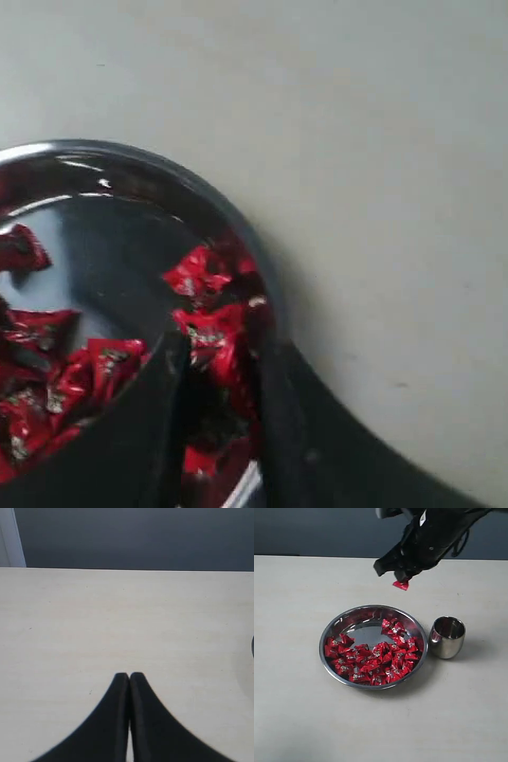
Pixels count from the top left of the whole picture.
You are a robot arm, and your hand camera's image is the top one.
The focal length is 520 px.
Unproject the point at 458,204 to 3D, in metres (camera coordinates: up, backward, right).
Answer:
(0.030, -0.325, 0.125)

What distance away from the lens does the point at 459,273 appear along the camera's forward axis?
0.319m

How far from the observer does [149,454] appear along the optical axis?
0.066 m

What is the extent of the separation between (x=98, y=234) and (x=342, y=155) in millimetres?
156

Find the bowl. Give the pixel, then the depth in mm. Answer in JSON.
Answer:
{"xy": [104, 254], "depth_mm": 303}

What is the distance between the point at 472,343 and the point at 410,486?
0.904 ft

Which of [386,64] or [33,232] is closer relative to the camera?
[33,232]

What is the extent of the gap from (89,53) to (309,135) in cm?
14.8

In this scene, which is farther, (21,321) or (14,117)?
(14,117)

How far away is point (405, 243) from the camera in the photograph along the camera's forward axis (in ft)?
1.049

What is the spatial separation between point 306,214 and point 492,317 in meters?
0.124

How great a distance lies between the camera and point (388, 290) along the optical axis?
0.315m

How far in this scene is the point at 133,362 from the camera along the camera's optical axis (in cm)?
28.5

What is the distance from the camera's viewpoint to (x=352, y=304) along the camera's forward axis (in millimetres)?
312

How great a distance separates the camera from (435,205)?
12.76 inches

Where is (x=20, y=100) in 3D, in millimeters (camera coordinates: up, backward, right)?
(95, -315, -145)

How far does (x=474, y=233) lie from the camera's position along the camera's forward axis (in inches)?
12.73
